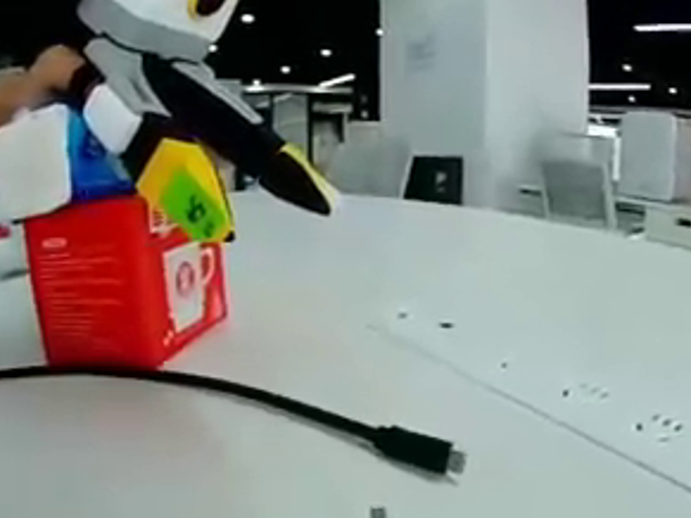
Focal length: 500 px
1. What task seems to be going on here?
A toy-like robot figure seems to be held or placed on top of a box on a white table.
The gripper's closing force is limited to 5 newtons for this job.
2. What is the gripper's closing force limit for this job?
The closing force limit is 5 newtons.
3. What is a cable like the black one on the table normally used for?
It is normally used to connect devices for power or data.
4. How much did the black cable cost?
Can't tell from the photo.
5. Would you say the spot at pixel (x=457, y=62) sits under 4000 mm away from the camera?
yes
